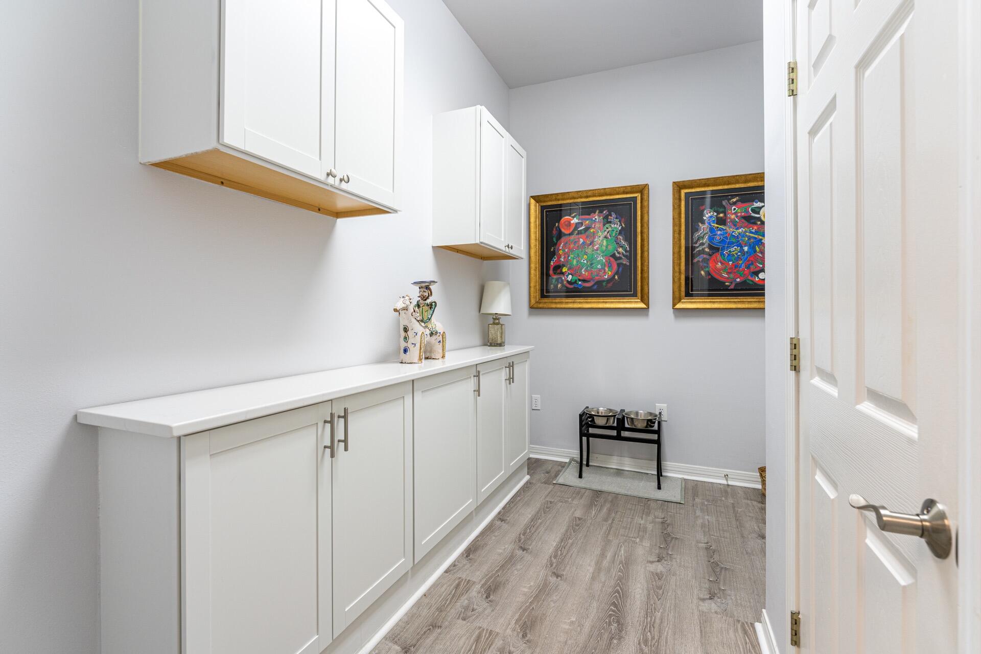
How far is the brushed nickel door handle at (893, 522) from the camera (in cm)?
57.1
